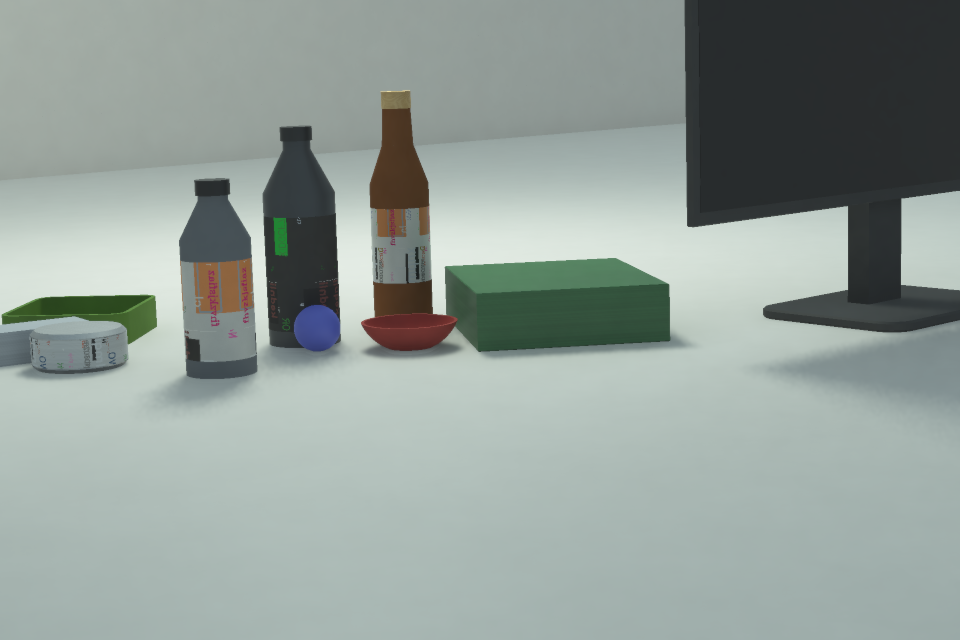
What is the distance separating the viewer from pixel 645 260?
7.236 feet

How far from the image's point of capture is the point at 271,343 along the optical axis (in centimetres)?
164.7

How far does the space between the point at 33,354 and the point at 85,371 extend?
0.05 m

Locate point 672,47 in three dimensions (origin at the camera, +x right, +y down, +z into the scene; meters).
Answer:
(0.635, -0.899, 5.760)

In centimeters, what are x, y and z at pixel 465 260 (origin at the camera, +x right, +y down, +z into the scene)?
(-1.9, -7.7, 226.1)

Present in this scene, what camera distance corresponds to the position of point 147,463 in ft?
3.89

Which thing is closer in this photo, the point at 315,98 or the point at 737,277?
the point at 737,277

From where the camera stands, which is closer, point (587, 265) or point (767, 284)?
point (587, 265)

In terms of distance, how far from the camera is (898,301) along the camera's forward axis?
1739 millimetres

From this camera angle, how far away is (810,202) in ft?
5.35

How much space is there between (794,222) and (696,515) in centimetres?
164.9

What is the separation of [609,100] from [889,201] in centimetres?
386.9

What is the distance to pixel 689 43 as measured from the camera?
149.9cm

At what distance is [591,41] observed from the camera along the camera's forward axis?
547.0cm

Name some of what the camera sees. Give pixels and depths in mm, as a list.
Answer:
- bottle (298, 237): 1613 mm

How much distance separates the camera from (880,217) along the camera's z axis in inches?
67.87

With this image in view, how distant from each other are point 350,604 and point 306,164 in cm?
80.7

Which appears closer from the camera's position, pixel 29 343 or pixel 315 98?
pixel 29 343
